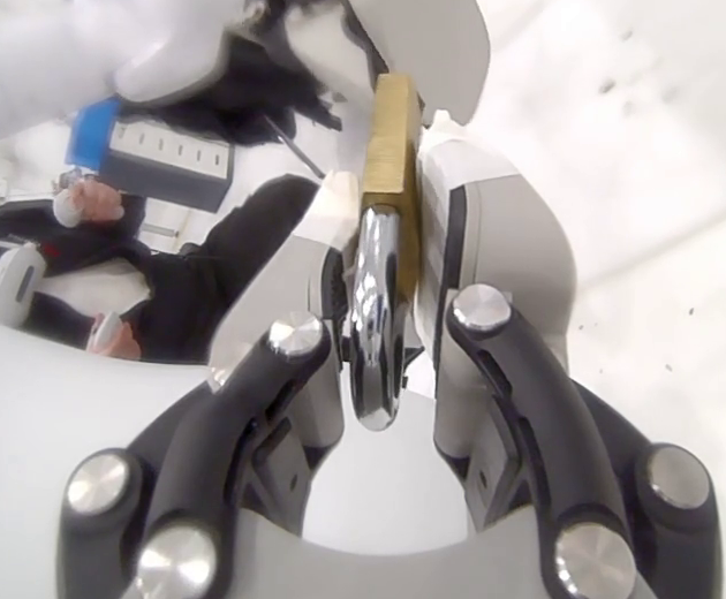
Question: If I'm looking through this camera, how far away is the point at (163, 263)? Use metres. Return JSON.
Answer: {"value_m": 1.225}

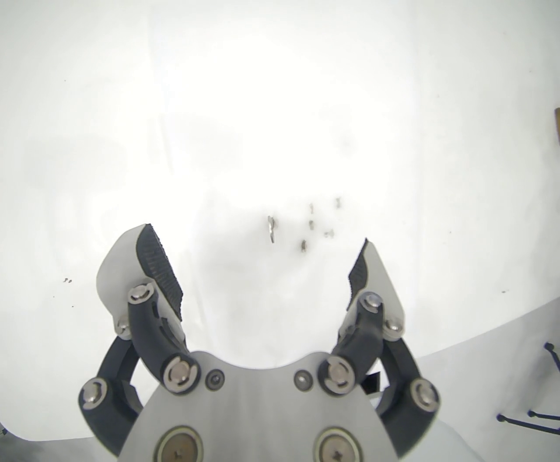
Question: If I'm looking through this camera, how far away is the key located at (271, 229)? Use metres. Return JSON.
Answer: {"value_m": 0.171}

